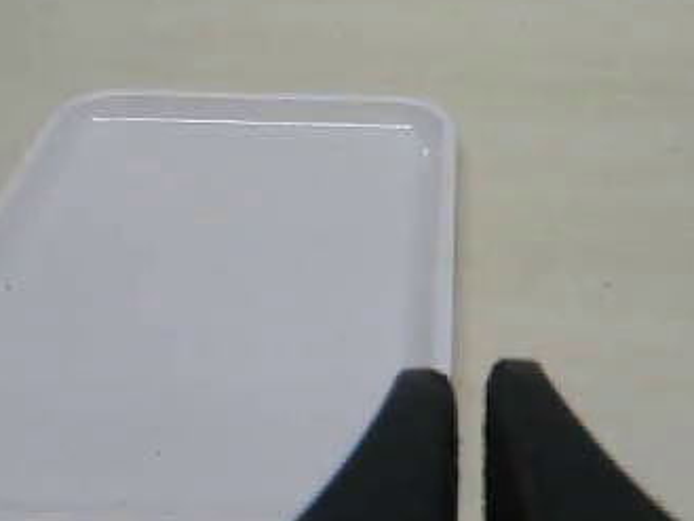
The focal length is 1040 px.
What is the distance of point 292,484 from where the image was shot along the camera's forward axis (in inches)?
13.88

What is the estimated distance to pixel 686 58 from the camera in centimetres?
57.7

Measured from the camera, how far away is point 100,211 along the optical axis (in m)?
0.47

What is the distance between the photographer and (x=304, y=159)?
1.644ft

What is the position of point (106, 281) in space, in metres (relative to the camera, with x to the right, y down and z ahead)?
(-0.097, 0.008, 0.435)

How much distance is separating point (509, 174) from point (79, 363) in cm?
21.4

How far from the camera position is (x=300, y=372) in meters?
0.39

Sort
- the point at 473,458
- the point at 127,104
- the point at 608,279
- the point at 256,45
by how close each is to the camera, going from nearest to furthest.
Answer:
the point at 473,458
the point at 608,279
the point at 127,104
the point at 256,45

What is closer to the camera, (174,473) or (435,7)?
(174,473)

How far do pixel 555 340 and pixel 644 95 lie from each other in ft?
0.67

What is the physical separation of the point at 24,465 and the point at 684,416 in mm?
228

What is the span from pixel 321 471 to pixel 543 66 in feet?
1.00

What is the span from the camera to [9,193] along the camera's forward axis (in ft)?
1.53

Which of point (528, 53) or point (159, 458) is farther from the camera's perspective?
point (528, 53)

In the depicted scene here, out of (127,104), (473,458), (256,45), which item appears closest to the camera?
(473,458)

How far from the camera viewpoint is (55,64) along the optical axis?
583 mm

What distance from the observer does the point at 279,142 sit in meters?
0.51

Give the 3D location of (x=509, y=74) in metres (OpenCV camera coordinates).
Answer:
(0.090, -0.103, 0.565)

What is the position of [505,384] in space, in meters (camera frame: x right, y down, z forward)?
(0.017, 0.013, 0.109)

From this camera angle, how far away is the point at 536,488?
0.283 ft

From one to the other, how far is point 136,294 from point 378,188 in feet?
0.40

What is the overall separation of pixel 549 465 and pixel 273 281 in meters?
0.35
